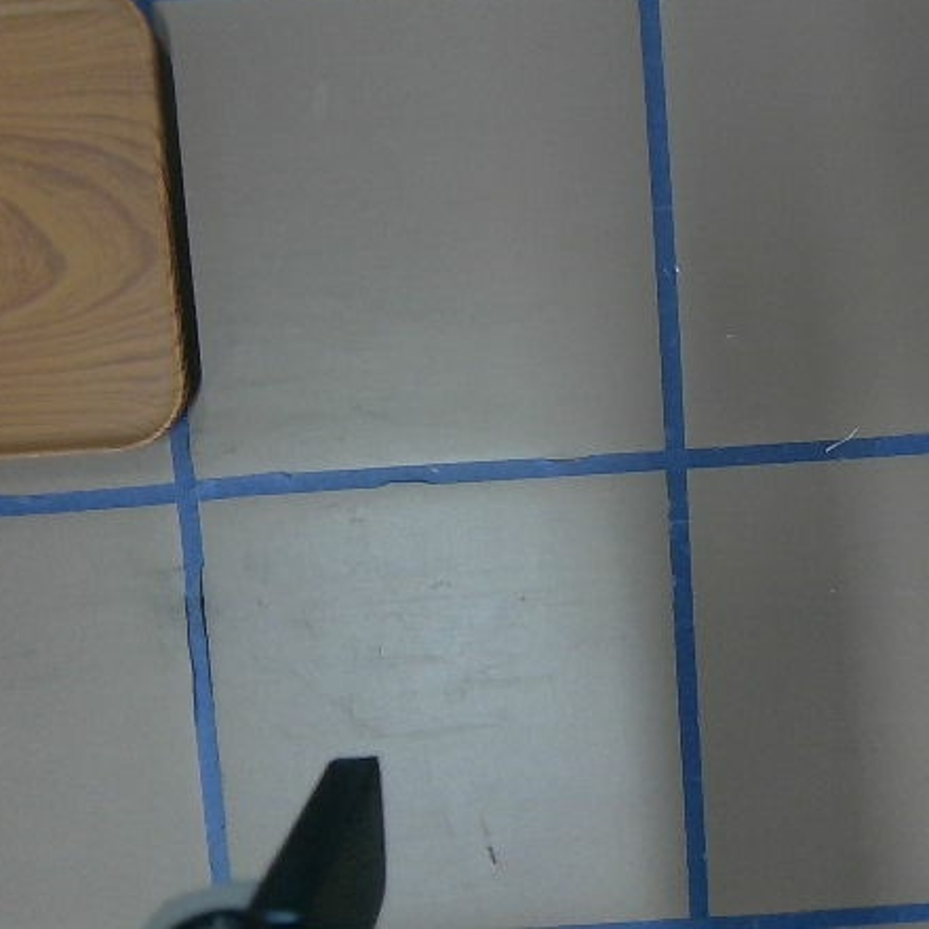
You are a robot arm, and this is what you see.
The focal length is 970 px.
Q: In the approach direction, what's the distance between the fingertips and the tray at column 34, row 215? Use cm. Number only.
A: 32.1
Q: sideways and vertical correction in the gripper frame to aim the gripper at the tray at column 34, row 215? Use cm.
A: 28.3 left; 12.6 up
